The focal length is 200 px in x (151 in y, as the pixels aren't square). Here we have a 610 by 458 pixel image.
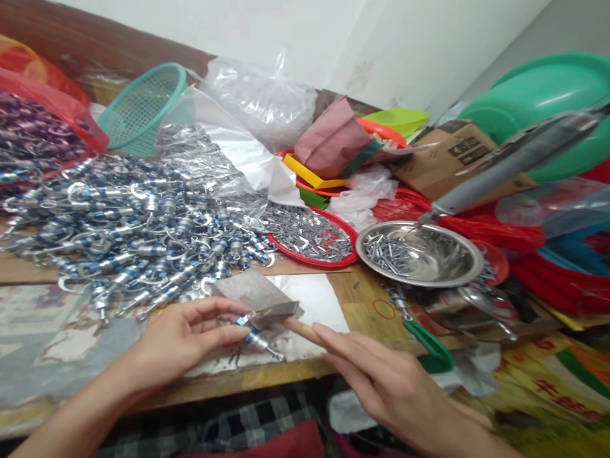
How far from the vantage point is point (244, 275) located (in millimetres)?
265

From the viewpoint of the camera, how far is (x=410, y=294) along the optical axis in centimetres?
42.4

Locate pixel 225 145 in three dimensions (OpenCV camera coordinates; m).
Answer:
(-0.160, -0.222, 0.389)

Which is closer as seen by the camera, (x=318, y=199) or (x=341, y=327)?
(x=341, y=327)

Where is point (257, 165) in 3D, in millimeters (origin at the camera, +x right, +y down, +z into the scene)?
(-100, -173, 408)

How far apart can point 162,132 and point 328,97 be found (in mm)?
507

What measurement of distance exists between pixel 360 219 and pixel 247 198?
0.294 m

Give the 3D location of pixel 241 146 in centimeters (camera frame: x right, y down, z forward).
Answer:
(-13.4, -23.1, 41.3)

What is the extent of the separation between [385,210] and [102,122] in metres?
0.781

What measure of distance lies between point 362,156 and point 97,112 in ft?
2.213

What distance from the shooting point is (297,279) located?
0.358m

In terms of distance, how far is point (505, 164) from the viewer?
0.261 metres

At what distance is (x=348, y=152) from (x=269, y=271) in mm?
359

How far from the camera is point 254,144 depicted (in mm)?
440

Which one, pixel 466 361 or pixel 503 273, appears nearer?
pixel 503 273

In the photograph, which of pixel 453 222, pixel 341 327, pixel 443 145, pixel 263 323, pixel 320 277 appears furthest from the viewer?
pixel 453 222

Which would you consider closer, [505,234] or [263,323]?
[263,323]

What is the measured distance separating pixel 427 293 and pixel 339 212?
0.294 m

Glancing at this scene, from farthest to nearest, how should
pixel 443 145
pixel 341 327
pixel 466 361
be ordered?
pixel 466 361 > pixel 443 145 > pixel 341 327

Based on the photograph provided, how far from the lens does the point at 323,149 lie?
0.457 metres

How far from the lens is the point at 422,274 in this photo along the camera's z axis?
1.528ft

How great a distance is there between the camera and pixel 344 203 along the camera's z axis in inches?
20.57

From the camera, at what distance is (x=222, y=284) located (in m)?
0.243
